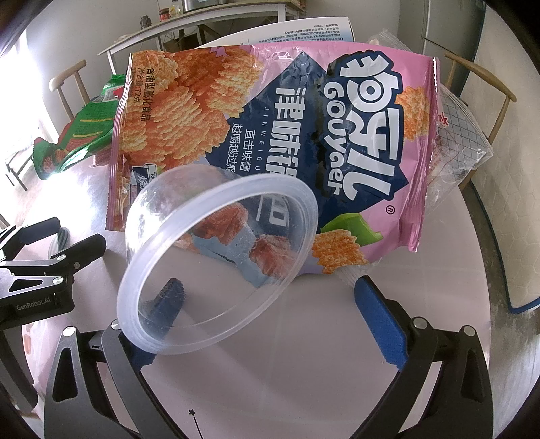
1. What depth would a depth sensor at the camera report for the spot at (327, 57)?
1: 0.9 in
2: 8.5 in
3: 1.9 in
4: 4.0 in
4
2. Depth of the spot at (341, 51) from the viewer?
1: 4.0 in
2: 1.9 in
1
